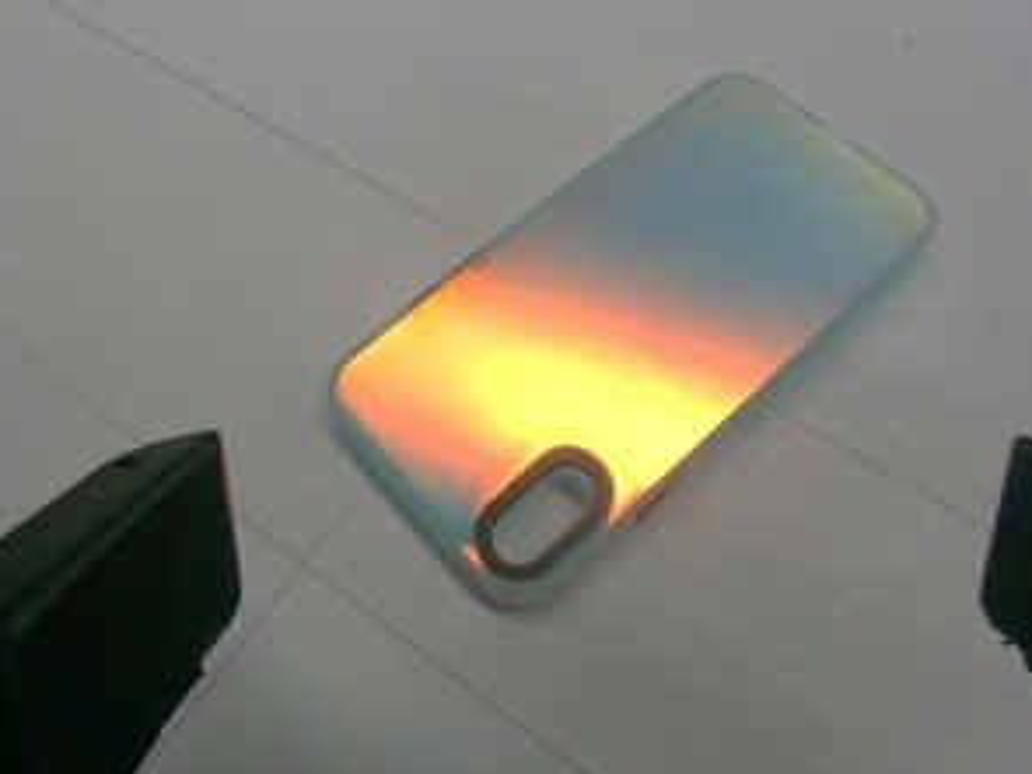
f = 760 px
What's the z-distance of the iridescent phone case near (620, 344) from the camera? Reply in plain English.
The depth of the iridescent phone case near (620, 344) is 7.5 inches.
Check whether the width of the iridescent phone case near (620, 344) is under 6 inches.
yes
